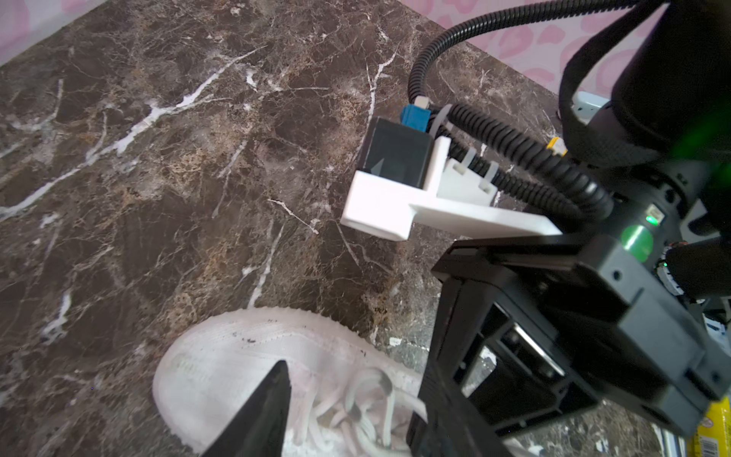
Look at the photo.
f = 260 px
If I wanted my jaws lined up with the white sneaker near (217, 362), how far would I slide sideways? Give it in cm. left: 8.5
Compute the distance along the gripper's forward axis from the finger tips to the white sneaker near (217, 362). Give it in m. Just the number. 0.048
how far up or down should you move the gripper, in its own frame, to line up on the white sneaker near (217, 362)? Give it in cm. down: 5.5
